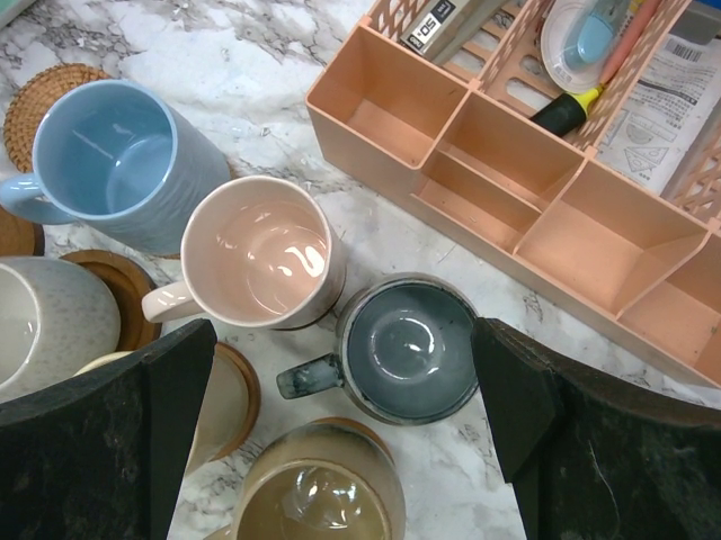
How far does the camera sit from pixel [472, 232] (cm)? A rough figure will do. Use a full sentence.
From the lens, pixel [472, 232] is about 30 cm away.
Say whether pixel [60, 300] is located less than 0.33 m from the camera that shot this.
Yes.
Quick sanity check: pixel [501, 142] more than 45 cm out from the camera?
No.
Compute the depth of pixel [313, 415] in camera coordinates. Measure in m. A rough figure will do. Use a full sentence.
Looking through the camera, pixel [313, 415] is about 0.33 m away.
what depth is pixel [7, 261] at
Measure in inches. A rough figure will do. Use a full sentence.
In this image, the depth of pixel [7, 261] is roughly 10 in.
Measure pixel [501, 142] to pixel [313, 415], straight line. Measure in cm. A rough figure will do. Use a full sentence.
Pixel [501, 142] and pixel [313, 415] sit about 24 cm from each other.
